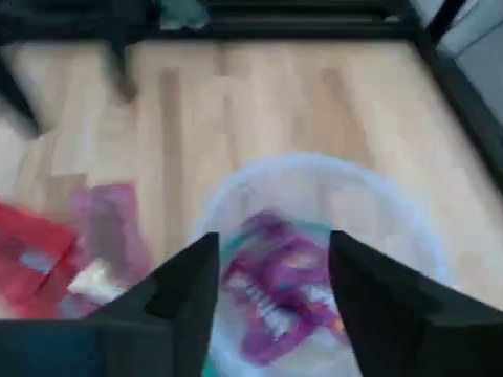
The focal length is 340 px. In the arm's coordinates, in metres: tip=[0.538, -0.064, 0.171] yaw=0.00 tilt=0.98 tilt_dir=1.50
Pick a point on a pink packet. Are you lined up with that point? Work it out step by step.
Pink packet: pixel (103, 203)
Where the gripper would land if it went straight down: (235, 346)
Gap right in the picture ≈ -0.117 m
Gap up in the picture ≈ 0.110 m
Picture right, in the arm's axes = (cos(yaw), sin(yaw)) = (cos(0.00), sin(0.00)) = (1.000, 0.000)
Picture up, in the arm's axes = (-sin(yaw), cos(yaw)) = (0.000, 1.000)
Move = gap right · picture right + gap up · picture up = -0.117 · (1.000, 0.000) + 0.110 · (0.000, 1.000) = (-0.117, 0.110) m
Target = tip + move = (0.538, -0.064) + (-0.117, 0.110) = (0.421, 0.046) m
Distance to move = √((-0.117)² + 0.110²) = 0.161 m
Lined up (within 0.02 m)? 0.161 ≥ 0.02, so no
